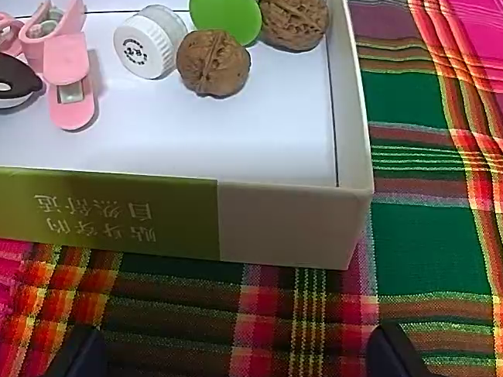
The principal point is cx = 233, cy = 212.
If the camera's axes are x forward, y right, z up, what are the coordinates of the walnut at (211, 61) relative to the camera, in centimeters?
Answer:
(17.1, -0.7, 5.6)
